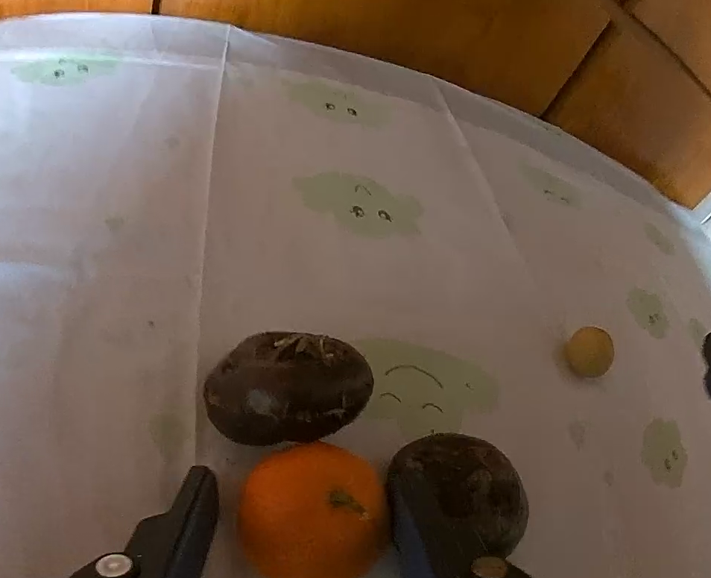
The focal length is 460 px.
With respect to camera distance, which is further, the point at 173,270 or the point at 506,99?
the point at 506,99

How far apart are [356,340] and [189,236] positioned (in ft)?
0.246

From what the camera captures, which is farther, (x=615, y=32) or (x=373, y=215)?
(x=615, y=32)

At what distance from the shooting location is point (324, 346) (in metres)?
0.121

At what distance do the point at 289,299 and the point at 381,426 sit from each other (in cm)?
5.7

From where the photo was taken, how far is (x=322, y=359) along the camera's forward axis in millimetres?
117

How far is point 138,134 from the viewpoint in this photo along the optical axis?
0.191m

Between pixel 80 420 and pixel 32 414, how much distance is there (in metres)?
0.015

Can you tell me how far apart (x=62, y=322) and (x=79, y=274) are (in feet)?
0.066

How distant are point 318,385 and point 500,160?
0.267 metres

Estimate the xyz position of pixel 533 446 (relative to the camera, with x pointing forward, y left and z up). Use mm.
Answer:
(175, -77, -63)

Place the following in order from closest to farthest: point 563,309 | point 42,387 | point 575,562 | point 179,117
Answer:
point 42,387 < point 575,562 < point 179,117 < point 563,309

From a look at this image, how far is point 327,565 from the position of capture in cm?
9.1

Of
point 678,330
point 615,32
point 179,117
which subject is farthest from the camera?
point 615,32

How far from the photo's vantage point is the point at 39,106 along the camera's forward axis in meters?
0.180

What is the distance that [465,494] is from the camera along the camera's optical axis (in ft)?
0.398

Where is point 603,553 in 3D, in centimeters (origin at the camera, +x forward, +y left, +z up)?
(15.6, -11.5, -11.0)

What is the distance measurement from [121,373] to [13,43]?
263 mm

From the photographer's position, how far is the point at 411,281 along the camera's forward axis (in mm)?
201

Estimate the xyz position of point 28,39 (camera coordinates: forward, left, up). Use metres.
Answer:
(0.216, 0.207, 0.180)

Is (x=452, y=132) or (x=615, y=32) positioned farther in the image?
(x=615, y=32)

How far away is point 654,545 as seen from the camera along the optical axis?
0.171 meters

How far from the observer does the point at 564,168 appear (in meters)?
0.377
